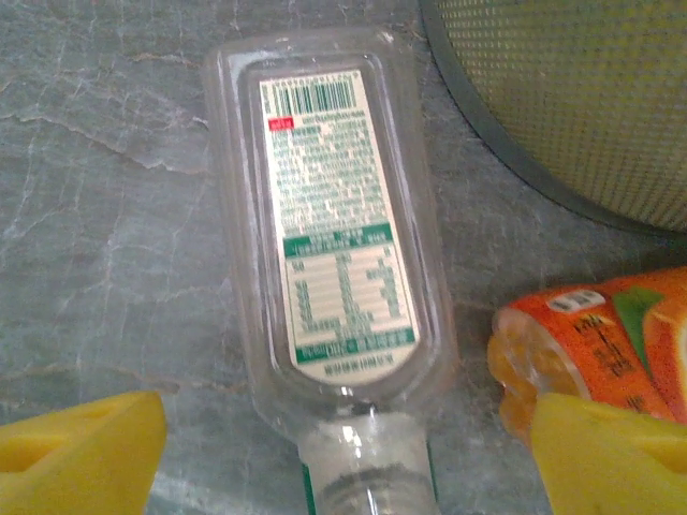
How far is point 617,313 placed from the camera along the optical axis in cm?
11.5

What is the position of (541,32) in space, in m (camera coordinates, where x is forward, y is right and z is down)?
(0.106, 0.050, -0.057)

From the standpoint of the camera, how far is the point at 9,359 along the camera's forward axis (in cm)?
14.9

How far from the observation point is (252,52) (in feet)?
0.34

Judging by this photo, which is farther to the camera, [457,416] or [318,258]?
[457,416]

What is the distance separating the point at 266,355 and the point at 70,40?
0.494ft

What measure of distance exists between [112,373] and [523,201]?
0.17 m

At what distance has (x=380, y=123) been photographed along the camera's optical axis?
0.10 m

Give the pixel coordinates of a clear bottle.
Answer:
(334, 248)

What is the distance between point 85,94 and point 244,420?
13.7cm

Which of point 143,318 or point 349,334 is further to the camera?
point 143,318

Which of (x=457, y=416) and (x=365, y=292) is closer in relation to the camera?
(x=365, y=292)

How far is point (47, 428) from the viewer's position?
0.07 metres

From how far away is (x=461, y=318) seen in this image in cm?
16.3

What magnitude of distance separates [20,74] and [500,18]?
0.566 feet

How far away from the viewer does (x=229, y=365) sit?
155mm

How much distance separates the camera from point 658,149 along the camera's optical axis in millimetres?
104

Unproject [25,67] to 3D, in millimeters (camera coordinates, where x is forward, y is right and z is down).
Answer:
(158, -123, -71)
